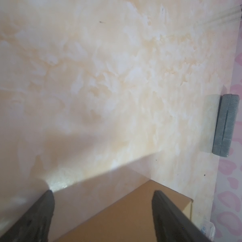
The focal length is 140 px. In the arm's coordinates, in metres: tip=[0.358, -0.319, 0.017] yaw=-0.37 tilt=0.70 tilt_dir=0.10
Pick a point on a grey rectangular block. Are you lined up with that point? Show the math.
Grey rectangular block: at (228, 125)
Where the gripper would land if lowered vertically: (81, 180)
Error right in the picture ≈ 0.435 m
Error up in the picture ≈ -0.006 m (measured parallel to the ground, though from here the point appears above the landing spot)
Picture right, in the arm's axes = (cos(yaw), sin(yaw)) = (cos(-0.37), sin(-0.37)) = (0.932, -0.362)
Picture up, in the arm's axes = (-sin(yaw), cos(yaw)) = (0.362, 0.932)
Move = error right × picture right + error up × picture up = 0.435 × (0.932, -0.362) + (-0.006) × (0.362, 0.932) = (0.403, -0.163) m
Target = tip + move = (0.358, -0.319) + (0.403, -0.163) = (0.761, -0.482) m
Length of the move = √(0.403² + (-0.163)²) = 0.435 m
Lined up (within 0.02 m)? 0.435 ≥ 0.02, so no
